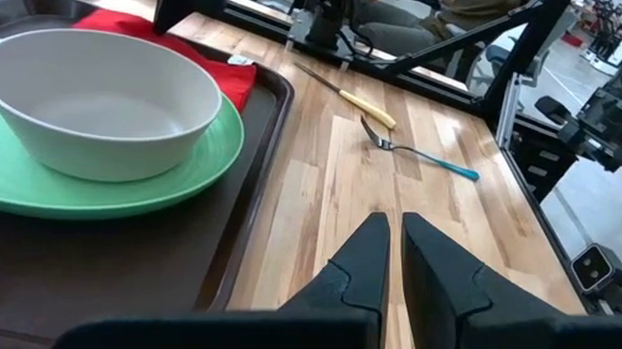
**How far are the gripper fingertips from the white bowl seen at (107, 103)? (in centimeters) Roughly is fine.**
39 centimeters

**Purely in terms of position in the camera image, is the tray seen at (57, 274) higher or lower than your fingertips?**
Lower

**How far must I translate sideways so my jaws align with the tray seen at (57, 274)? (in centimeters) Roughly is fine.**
Left by 21 centimeters

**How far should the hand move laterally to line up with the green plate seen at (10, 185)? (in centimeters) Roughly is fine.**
Left by 27 centimeters

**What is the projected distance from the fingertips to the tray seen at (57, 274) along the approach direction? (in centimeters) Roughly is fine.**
12 centimeters

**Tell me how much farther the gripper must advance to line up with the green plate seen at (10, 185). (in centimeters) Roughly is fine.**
17 centimeters

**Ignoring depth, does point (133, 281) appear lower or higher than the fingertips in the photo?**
Lower

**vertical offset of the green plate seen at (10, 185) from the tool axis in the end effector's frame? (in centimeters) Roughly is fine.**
Down by 6 centimeters

